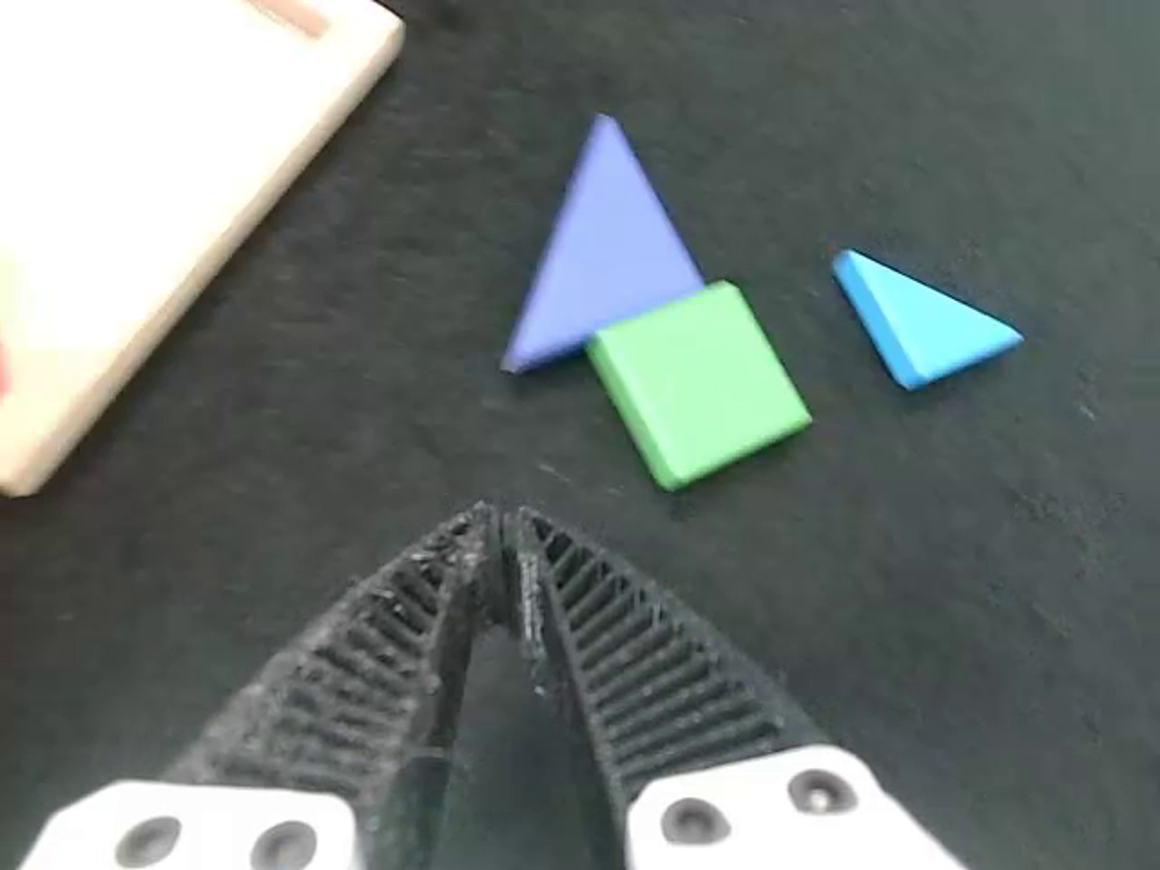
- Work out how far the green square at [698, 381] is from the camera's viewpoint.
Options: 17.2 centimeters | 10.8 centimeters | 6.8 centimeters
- 17.2 centimeters
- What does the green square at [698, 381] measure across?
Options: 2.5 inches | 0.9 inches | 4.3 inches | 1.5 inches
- 1.5 inches
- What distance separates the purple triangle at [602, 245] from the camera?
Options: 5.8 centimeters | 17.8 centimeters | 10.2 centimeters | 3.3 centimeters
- 17.8 centimeters
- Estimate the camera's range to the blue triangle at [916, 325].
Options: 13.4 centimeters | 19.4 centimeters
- 19.4 centimeters
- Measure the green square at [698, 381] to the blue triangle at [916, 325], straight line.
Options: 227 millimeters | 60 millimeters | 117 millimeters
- 60 millimeters
